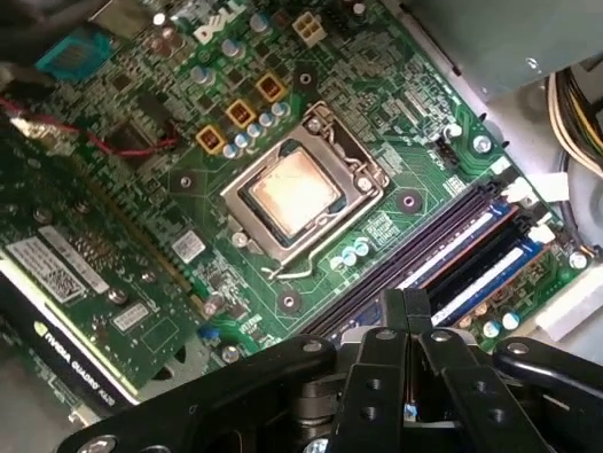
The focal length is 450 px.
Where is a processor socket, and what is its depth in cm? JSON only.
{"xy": [316, 180], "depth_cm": 20.9}
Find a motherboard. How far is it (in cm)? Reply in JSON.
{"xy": [276, 165], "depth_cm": 20.9}
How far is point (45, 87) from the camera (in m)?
0.21
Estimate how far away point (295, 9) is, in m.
0.21
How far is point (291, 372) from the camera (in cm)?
10.2
